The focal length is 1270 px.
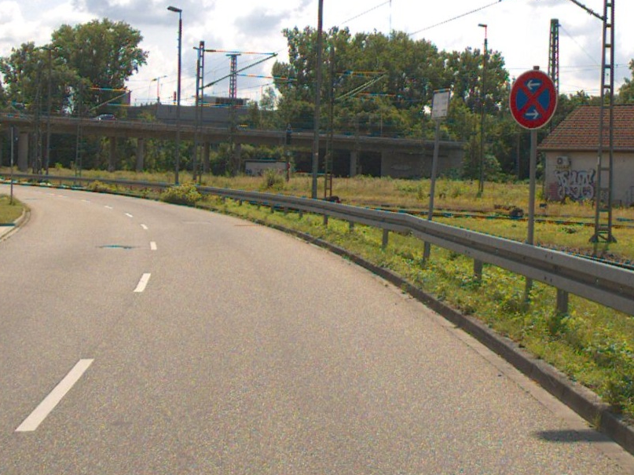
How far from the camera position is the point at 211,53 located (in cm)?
6176

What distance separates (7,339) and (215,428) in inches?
190

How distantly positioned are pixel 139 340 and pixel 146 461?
5166 mm

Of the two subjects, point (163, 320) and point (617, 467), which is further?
point (163, 320)

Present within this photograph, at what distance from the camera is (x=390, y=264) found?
19732 millimetres

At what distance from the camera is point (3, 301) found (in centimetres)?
1578

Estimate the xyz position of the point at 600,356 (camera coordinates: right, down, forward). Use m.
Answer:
(2.16, 0.86, 9.66)

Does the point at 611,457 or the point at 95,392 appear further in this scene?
the point at 95,392

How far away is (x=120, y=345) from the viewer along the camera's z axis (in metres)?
11.8

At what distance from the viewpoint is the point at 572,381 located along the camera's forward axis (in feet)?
29.2

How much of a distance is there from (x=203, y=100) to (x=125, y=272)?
1655 inches

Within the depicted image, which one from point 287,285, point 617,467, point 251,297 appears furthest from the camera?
point 287,285

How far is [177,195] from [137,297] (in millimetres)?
42247

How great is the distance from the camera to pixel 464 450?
7.26m

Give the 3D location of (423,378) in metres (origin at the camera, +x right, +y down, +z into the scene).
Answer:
(0.83, 1.04, 9.85)

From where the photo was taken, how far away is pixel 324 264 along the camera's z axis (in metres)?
22.1

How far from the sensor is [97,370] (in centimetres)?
1031

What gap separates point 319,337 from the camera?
12384 mm

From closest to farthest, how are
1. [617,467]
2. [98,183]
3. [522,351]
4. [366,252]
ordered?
1. [617,467]
2. [522,351]
3. [366,252]
4. [98,183]

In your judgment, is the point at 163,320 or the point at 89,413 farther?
the point at 163,320

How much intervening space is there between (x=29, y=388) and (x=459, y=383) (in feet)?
10.6

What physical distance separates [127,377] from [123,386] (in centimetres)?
49

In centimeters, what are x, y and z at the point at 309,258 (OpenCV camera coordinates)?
(-14, 38, 2356)
